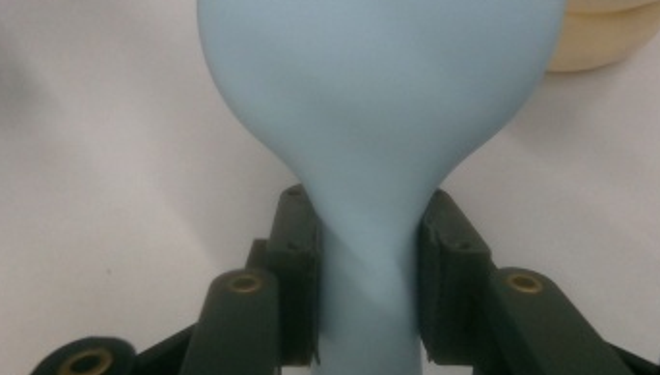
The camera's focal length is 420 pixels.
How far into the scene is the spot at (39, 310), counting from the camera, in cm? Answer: 15.8 centimeters
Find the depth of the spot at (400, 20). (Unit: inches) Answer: 2.5 inches
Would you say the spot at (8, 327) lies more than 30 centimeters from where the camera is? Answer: no
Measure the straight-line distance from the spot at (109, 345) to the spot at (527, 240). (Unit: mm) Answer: 150 millimeters
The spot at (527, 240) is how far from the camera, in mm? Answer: 163 millimeters
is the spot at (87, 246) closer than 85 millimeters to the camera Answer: no
